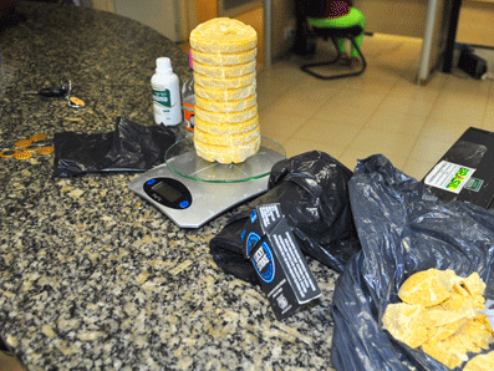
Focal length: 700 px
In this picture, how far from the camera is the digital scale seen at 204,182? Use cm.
Estimated at 91.2 centimeters.

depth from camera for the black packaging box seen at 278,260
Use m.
Roughly 0.722 meters.

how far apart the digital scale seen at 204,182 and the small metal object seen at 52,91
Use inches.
About 16.6 inches apart.

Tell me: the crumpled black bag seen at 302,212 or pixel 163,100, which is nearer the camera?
Going with the crumpled black bag seen at 302,212.

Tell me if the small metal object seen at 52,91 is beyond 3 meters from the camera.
No.

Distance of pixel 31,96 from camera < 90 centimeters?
No.

